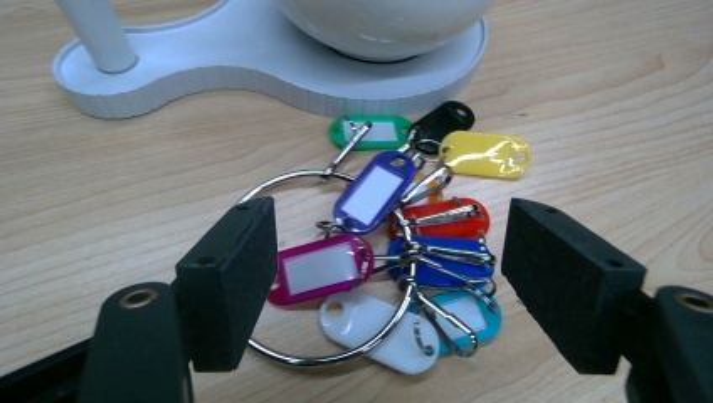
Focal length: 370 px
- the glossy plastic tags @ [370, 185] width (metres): 0.02
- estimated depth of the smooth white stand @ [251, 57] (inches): 8
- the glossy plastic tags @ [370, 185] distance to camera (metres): 0.16
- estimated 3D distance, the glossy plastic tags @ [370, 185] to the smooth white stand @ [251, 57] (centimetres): 11
